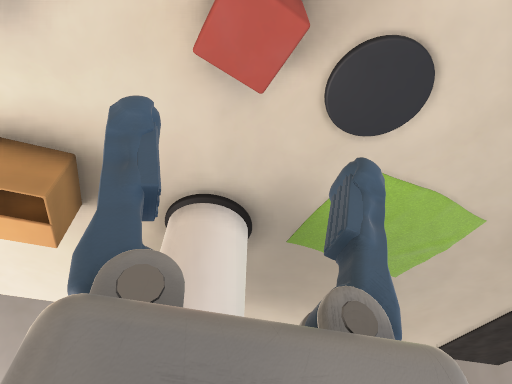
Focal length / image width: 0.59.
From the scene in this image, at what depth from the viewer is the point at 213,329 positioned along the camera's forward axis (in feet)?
0.153

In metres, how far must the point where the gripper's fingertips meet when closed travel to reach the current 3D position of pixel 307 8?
0.188

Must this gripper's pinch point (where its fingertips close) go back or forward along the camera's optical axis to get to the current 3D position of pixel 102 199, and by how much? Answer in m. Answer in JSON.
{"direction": "back", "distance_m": 0.045}

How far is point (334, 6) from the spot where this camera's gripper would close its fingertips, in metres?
0.194

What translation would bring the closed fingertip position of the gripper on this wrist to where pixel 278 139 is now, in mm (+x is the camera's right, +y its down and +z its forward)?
(26, -41, 216)

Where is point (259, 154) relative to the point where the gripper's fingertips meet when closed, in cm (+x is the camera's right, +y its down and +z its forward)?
(0.5, -2.7, 23.1)

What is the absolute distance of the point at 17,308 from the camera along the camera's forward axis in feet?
6.448

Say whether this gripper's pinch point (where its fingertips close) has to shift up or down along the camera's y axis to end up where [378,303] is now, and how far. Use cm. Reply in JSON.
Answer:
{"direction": "down", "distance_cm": 4.4}

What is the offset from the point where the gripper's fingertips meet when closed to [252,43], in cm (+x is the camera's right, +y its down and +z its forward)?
(-0.1, -8.5, 9.0)

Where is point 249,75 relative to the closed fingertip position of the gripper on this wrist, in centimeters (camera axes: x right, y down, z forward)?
(-0.4, -6.9, 10.5)

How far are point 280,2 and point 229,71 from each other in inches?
2.20

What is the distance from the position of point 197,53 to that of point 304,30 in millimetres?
75

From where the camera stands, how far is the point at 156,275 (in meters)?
0.065

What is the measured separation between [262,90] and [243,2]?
0.197 ft

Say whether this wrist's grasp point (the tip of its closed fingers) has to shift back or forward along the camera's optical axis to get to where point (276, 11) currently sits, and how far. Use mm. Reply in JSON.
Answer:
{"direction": "forward", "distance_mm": 76}

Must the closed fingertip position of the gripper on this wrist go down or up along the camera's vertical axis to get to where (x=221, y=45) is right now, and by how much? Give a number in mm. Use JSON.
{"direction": "up", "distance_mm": 85}

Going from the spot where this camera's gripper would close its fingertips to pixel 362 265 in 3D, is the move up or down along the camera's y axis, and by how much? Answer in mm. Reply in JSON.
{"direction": "down", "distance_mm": 37}

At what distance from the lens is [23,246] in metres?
0.486

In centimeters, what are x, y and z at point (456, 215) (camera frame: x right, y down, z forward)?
(27.1, 3.2, 41.9)

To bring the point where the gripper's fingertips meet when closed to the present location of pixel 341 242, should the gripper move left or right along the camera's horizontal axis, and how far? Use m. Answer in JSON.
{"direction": "right", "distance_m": 0.028}
